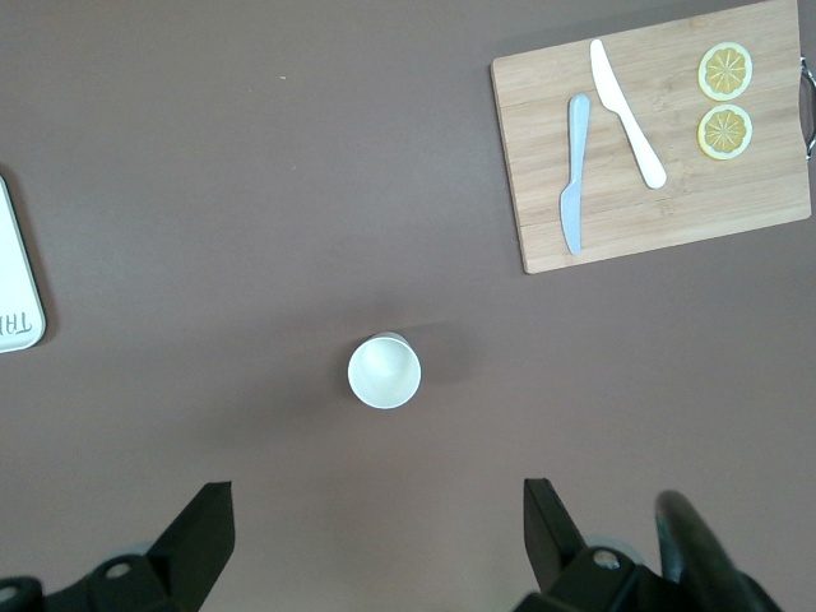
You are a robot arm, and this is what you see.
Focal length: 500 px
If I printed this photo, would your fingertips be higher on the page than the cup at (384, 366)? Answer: No.
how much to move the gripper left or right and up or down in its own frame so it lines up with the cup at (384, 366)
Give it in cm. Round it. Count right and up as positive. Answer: (-2, -6)
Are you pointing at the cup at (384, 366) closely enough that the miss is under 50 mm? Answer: No.
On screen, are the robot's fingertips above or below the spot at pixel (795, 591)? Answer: Above.
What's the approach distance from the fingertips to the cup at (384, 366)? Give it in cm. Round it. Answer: 42
